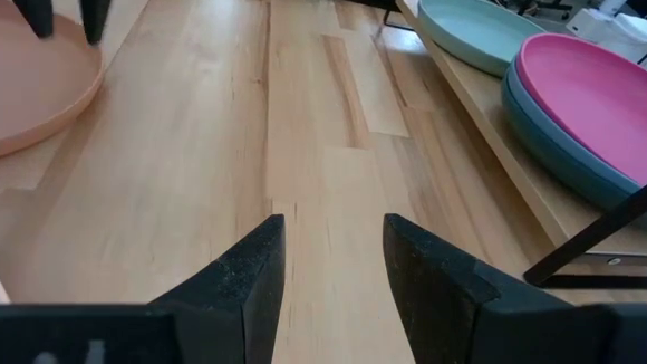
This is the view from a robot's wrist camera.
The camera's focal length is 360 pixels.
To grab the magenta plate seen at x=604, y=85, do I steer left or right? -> right
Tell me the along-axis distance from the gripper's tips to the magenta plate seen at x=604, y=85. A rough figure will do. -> ~0.25 meters
